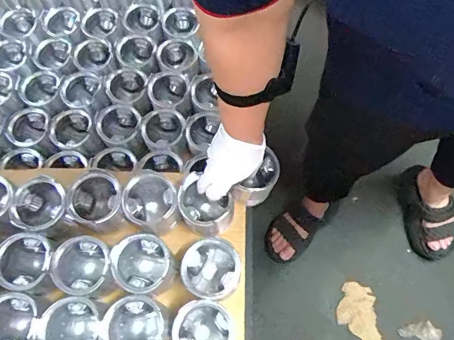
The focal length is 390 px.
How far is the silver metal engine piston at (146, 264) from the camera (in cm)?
59.5
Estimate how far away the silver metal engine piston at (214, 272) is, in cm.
58.6
